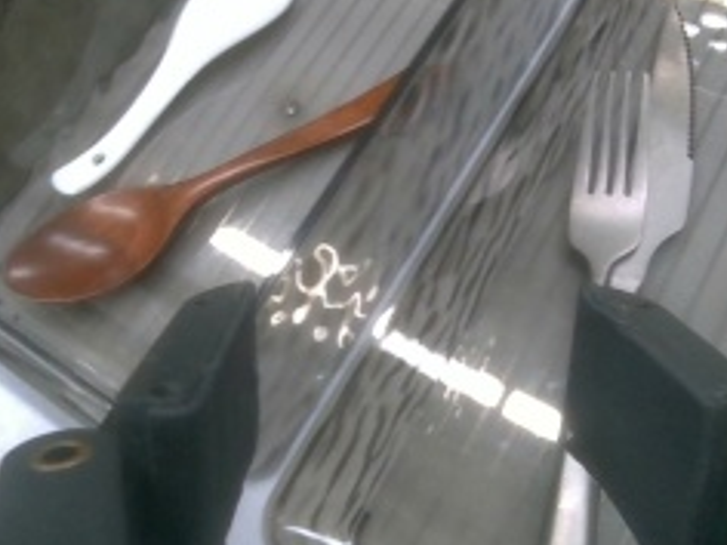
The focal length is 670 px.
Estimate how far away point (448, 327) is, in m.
0.225
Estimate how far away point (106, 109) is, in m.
0.288
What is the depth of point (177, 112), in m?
0.284
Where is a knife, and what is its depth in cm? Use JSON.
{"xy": [670, 207], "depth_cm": 22.2}
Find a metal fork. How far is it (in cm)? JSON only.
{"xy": [611, 186], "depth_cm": 22.9}
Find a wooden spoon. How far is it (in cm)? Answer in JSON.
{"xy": [87, 250], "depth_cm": 24.1}
